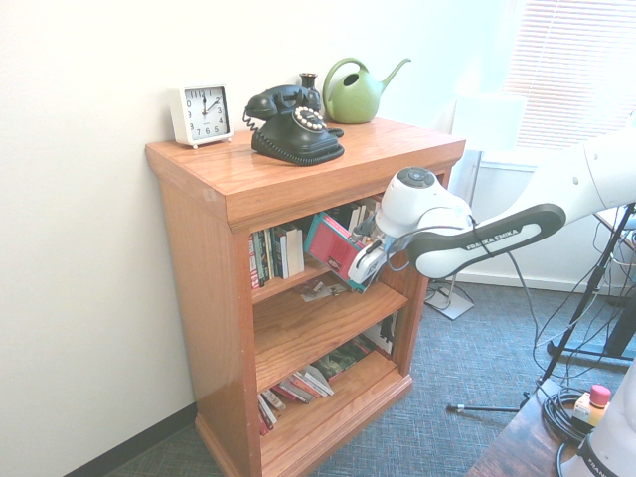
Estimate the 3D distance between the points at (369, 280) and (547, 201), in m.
0.457
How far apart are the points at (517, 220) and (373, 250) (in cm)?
29.1
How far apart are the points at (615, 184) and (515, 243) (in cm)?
15.4
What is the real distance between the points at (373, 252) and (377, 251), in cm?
1.0
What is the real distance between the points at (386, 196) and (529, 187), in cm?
25.0
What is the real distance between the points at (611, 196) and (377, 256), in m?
0.409
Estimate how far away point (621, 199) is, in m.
0.575
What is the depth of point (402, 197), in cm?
74.3
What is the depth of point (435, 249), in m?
0.689
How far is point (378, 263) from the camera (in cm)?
87.5
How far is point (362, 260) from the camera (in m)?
0.821
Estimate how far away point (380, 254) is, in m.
0.844
